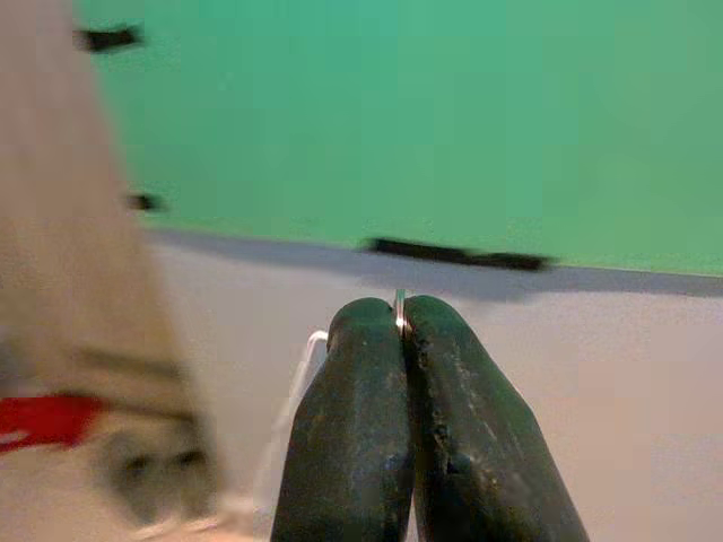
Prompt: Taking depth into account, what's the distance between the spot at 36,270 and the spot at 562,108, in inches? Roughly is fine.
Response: 36in

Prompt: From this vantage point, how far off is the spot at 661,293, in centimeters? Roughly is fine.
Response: 40cm

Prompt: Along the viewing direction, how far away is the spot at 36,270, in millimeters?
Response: 850mm

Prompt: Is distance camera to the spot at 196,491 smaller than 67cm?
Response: nope

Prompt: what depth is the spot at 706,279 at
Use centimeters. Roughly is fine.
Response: 38cm

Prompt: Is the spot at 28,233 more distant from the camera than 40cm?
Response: yep

